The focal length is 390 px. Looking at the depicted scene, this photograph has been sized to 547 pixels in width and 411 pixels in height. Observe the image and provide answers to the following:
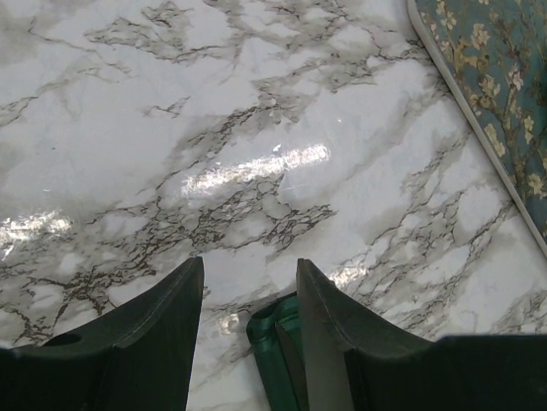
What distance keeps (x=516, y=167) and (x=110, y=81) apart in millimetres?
401

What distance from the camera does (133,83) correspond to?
10.30 inches

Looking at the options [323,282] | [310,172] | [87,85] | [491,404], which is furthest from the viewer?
[310,172]

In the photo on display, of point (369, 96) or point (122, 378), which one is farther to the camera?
point (369, 96)

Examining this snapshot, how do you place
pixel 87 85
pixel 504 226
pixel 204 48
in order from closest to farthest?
pixel 87 85 < pixel 204 48 < pixel 504 226

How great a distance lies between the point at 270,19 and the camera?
1.001 ft

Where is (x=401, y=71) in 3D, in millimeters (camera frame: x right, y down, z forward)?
(116, -122, 358)

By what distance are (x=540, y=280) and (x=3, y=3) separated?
549 millimetres

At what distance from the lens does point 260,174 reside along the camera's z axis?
11.75 inches

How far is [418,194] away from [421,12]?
16.9 cm

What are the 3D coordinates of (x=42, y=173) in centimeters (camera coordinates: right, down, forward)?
(-14.4, -2.0, 23.8)

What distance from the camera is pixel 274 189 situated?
303 millimetres

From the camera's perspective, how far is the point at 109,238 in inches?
9.95

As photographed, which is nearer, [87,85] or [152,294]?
[152,294]

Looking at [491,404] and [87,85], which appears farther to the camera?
[87,85]

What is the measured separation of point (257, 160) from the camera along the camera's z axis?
0.30 metres

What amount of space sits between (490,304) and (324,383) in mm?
402

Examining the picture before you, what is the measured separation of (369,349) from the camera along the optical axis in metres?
0.07

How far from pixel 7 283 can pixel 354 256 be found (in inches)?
10.00

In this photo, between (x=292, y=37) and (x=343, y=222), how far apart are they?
156 mm

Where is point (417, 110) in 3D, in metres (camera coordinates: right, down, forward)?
(0.134, -0.088, 0.365)

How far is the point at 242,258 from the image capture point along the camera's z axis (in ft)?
0.96

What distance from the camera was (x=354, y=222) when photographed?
0.33m
